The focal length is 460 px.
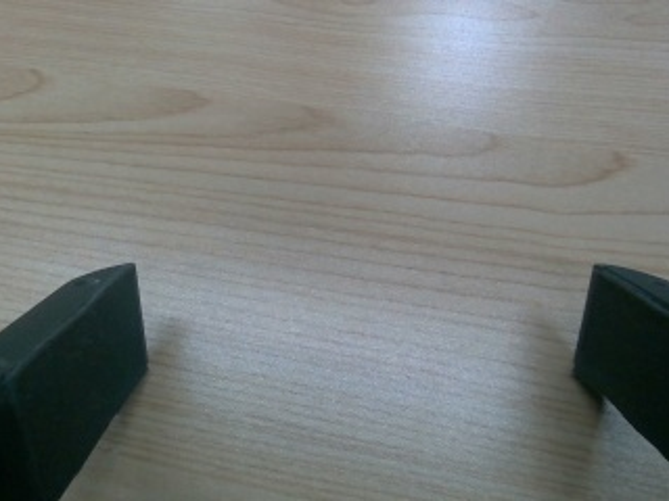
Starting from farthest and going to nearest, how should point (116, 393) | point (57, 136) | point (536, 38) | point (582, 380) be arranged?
point (536, 38)
point (57, 136)
point (582, 380)
point (116, 393)

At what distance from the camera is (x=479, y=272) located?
0.11 m

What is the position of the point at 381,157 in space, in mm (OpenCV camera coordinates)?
(12, -25, 122)

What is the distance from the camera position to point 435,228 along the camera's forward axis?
11.2 cm

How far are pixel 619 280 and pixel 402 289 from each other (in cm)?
4.3

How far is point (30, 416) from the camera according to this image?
5.4 cm

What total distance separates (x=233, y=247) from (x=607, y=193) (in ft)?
0.32

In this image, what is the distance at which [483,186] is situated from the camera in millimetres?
118

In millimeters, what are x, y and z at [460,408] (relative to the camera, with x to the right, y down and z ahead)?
(26, 32, 93)

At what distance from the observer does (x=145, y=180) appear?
0.12 metres

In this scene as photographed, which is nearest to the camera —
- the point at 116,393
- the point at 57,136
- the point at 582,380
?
the point at 116,393

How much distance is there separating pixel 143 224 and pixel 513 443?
0.316 ft

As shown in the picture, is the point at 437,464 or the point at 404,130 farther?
the point at 404,130

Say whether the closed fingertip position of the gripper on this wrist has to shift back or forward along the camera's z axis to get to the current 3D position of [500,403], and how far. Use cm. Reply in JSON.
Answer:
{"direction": "back", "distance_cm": 1.9}

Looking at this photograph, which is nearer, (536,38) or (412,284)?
(412,284)

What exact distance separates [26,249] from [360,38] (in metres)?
0.11

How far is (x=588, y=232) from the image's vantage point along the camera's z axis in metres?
0.11

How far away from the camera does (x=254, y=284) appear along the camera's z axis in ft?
0.34

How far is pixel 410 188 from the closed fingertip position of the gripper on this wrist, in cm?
2.7

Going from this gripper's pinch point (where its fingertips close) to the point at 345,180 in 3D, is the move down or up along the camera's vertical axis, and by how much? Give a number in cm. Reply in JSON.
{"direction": "up", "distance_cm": 2.5}

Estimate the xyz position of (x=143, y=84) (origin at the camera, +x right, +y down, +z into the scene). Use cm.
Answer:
(-5.7, -5.0, 13.3)

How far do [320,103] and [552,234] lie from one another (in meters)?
0.07

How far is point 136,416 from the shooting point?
9.1 centimetres

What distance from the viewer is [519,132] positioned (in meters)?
0.13

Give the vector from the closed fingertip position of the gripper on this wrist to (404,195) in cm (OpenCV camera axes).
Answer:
(1.2, -2.1, 0.4)

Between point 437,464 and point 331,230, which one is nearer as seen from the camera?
point 437,464

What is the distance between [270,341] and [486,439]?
0.05 m
